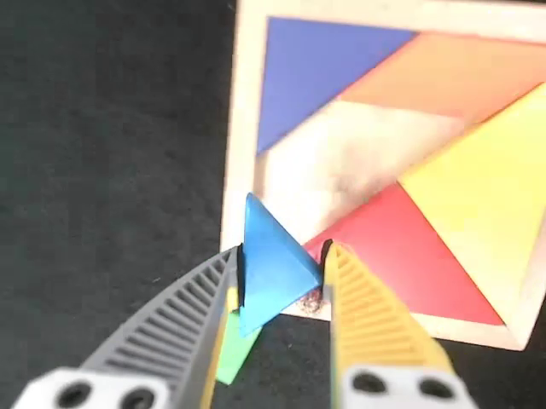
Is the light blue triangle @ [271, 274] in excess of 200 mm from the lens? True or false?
false
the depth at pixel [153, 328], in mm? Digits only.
90
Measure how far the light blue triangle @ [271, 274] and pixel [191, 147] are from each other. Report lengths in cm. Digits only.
5.9
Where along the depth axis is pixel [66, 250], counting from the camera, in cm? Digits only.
17.0
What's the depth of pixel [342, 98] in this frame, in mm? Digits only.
134
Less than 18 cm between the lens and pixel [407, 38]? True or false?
true
